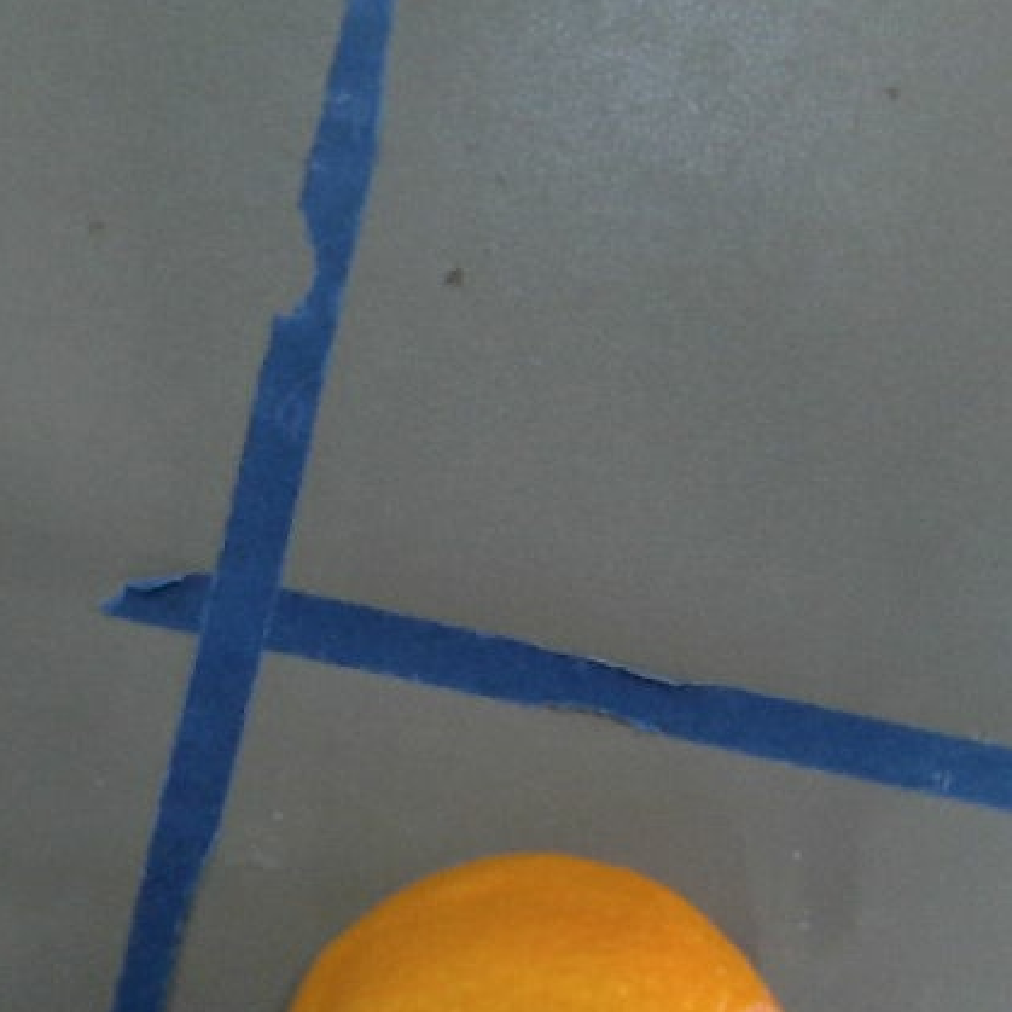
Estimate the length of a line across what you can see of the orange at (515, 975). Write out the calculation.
Actual size ≈ 6.0 cm
Edges: (307, 975), (757, 975)
Size in the image = 757 - 307 = 450 px
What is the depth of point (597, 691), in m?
0.175
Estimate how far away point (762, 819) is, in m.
0.176
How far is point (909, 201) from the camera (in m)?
0.176
